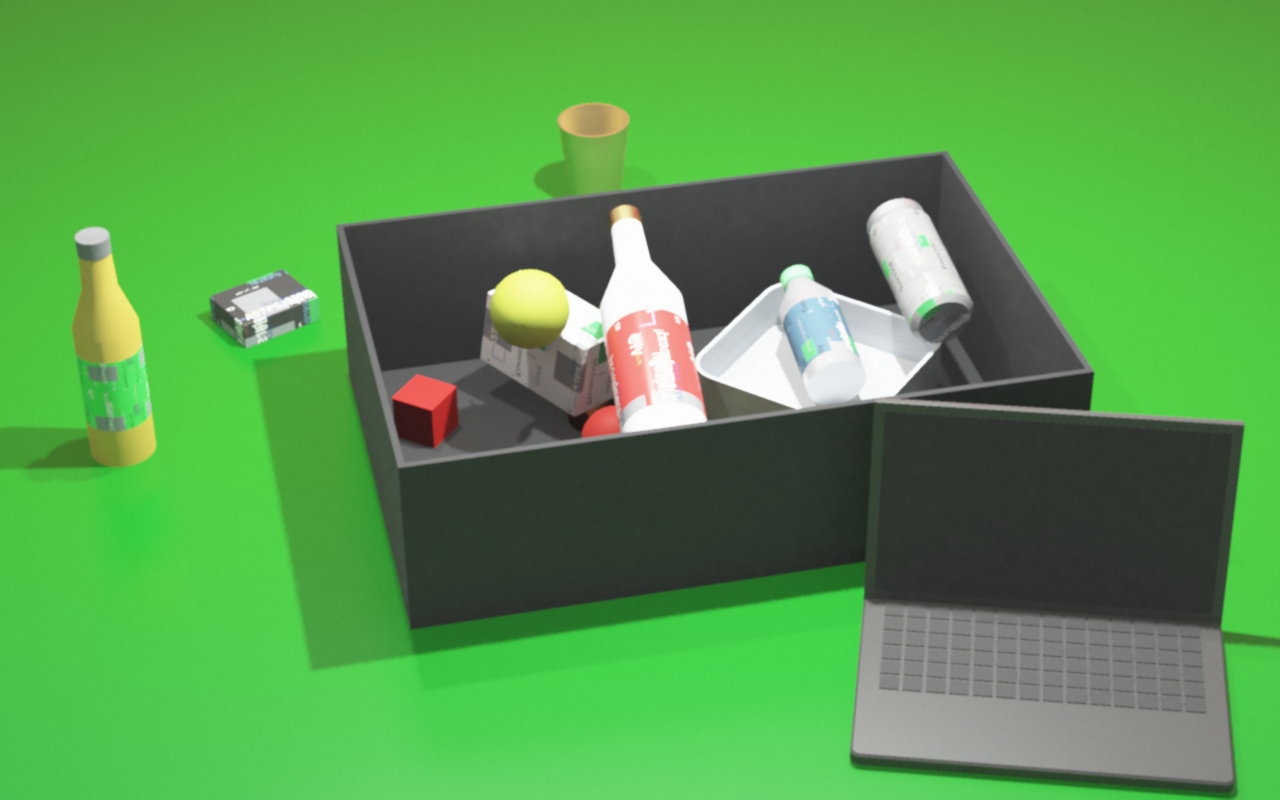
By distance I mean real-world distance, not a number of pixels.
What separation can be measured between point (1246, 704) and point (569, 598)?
1.875ft

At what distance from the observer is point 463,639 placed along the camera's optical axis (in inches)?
86.92

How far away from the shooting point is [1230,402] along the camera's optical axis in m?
2.488

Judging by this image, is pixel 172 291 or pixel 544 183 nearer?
pixel 172 291

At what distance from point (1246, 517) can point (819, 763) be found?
20.19 inches

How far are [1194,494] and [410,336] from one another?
78.7 cm

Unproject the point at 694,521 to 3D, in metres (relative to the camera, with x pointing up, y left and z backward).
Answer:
(-0.104, -0.046, -2.222)

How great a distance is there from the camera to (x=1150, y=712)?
210.5cm

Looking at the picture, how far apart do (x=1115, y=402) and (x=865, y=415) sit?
0.392m

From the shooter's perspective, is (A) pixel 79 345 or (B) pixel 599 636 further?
(A) pixel 79 345

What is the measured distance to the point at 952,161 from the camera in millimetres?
2533

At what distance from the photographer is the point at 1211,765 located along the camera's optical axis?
6.733 feet

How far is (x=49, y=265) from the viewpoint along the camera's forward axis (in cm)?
271.6

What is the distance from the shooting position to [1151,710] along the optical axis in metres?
2.107

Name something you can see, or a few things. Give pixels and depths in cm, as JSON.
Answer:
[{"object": "bottle", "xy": [110, 359], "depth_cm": 235.2}, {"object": "jar", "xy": [919, 271], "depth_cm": 241.3}]

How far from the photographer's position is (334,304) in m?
2.648

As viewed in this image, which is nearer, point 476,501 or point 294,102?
point 476,501

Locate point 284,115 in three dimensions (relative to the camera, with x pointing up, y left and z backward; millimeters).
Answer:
(325, 407, -2983)
